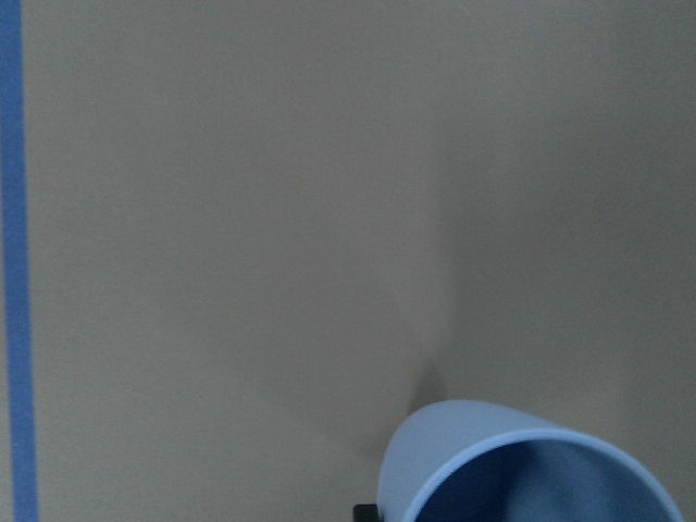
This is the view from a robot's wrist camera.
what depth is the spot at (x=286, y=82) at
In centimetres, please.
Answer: 22.6
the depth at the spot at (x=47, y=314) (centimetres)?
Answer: 21.7
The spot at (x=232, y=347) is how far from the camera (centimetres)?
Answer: 22.8
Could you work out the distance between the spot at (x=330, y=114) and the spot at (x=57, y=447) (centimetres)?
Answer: 19.0
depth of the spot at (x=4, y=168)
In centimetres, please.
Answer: 21.2
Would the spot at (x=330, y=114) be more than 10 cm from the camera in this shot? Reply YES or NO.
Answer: YES
